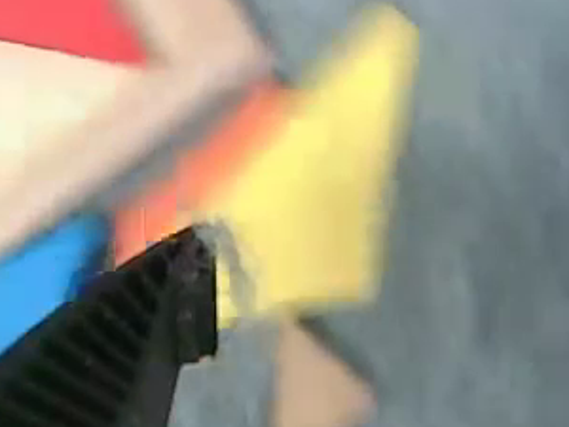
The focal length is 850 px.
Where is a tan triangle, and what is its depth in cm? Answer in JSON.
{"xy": [315, 407], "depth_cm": 21.7}
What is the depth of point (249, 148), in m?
0.193
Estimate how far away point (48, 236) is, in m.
0.190
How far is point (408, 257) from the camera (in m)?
0.216
